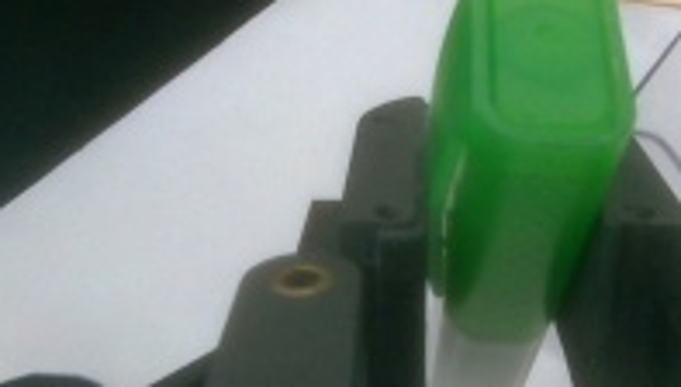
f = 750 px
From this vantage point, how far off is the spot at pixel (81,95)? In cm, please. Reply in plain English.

The spot at pixel (81,95) sits 101.6 cm from the camera.

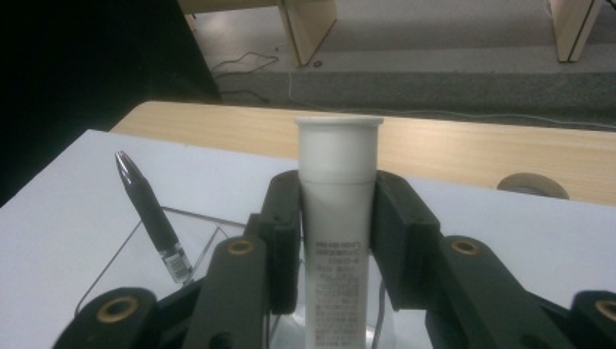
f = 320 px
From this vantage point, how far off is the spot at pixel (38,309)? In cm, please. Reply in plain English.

The spot at pixel (38,309) sits 27.0 cm from the camera.

